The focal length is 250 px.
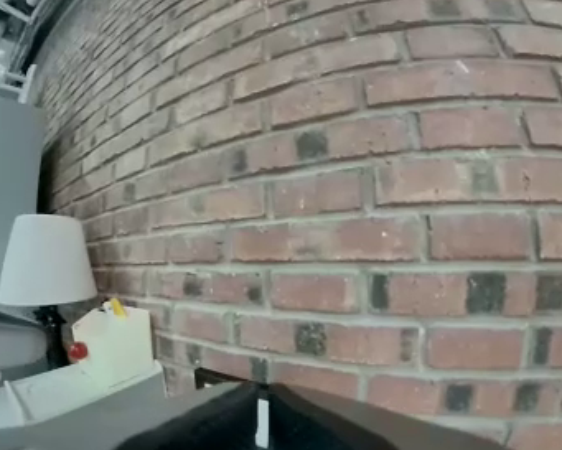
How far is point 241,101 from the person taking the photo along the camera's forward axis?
352 millimetres

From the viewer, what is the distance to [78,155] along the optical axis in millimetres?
573

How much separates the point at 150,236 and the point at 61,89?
0.892 m

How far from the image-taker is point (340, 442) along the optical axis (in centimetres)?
5.6

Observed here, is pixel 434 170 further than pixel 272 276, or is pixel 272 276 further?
pixel 272 276

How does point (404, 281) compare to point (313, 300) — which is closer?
point (404, 281)

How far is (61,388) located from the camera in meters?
0.246

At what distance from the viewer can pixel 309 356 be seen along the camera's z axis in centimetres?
27.6

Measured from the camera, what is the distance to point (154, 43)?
1.537 feet

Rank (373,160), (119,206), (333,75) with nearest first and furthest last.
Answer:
1. (373,160)
2. (333,75)
3. (119,206)

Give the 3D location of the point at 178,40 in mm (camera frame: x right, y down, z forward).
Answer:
(-196, -378, 432)

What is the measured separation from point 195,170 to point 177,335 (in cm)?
27.0

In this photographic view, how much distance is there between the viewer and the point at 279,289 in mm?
301

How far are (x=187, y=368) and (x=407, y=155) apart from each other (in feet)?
1.434

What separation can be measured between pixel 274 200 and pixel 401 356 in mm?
236

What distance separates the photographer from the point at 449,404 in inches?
8.05

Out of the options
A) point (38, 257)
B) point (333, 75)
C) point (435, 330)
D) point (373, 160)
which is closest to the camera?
point (435, 330)

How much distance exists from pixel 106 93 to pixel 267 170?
555mm

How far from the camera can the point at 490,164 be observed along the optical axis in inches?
8.69

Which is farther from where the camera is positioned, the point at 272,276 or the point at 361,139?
the point at 272,276

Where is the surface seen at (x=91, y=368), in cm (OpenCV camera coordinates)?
(-30.4, 22.1, 29.4)

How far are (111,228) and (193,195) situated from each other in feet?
0.815

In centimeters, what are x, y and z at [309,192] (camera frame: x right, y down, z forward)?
(3.3, -3.9, 29.7)
